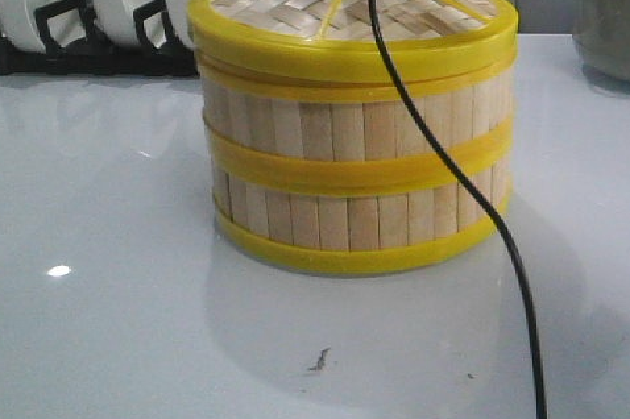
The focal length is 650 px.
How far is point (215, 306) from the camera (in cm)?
38.1
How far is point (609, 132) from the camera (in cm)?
61.6
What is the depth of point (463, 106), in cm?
38.2
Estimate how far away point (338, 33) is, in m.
0.366
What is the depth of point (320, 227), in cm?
38.9
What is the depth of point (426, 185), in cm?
38.7
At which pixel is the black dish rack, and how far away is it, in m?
(182, 62), 0.759 m
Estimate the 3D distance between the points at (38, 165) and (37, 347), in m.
0.258
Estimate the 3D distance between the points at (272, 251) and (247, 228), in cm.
2.4
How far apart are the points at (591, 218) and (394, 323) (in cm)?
18.3
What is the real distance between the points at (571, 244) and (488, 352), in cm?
12.6
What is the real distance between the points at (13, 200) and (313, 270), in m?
0.263
